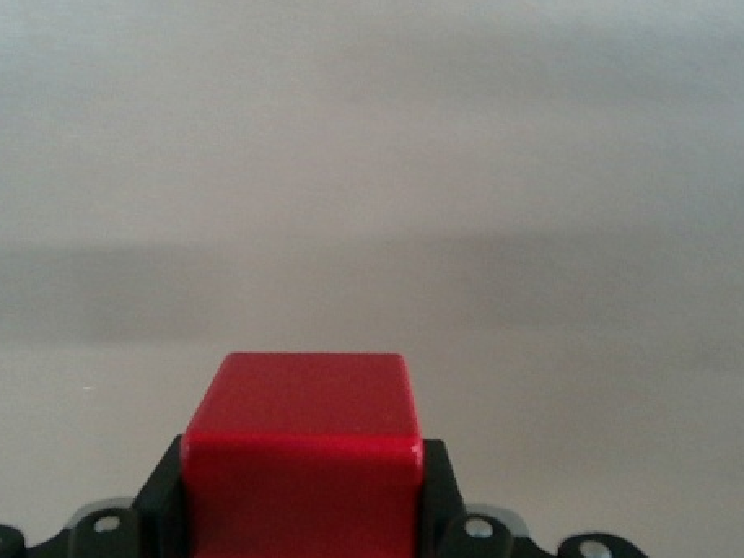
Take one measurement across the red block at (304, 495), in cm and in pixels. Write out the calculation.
Real size ≈ 4.7 cm
Edge pixels: (186, 495), (419, 495)
Size in pixels = 419 - 186 = 233 px
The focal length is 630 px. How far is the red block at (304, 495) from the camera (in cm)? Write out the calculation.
Distance = focal length × real size / size in pixels = 630 × 4.7 / 233 = 12.7 cm
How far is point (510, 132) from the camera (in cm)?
30.5
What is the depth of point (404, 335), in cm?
34.1
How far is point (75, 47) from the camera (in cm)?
28.1
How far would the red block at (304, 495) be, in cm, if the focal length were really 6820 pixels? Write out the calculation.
Distance = focal length × real size / size in pixels = 6820 × 4.7 / 233 = 137.6 cm
